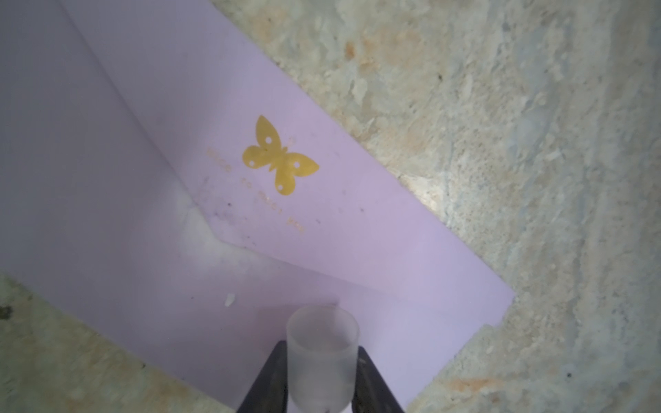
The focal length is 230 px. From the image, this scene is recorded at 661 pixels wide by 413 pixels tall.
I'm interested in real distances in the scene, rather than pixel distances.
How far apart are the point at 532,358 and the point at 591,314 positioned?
3.5 cm

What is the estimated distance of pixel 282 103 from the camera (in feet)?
0.273

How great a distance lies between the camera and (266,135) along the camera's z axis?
84 millimetres

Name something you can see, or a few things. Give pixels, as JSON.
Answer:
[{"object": "translucent cap", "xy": [322, 332]}]

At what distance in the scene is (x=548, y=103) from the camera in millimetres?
93

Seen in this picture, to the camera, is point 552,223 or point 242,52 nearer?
point 242,52

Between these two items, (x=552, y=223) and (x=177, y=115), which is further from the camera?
(x=552, y=223)

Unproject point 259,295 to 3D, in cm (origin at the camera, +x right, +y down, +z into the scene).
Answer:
(-2.4, 2.8, 9.2)

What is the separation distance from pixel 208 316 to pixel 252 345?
2.1 centimetres

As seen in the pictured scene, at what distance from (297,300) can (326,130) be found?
0.208ft

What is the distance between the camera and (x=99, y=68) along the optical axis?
7.6cm

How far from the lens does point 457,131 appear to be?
92mm

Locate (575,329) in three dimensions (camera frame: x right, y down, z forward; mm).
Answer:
(125, 50, 112)

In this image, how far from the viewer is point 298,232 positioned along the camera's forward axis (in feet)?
0.293

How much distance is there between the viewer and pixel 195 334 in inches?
3.66

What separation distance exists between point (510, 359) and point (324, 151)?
129mm

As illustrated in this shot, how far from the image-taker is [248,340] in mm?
95
